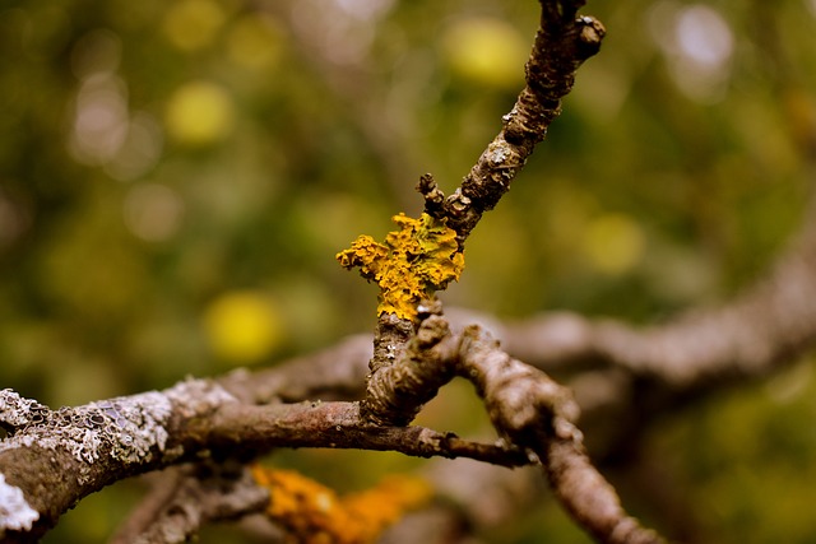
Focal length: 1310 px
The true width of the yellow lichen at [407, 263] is 3.2 cm.
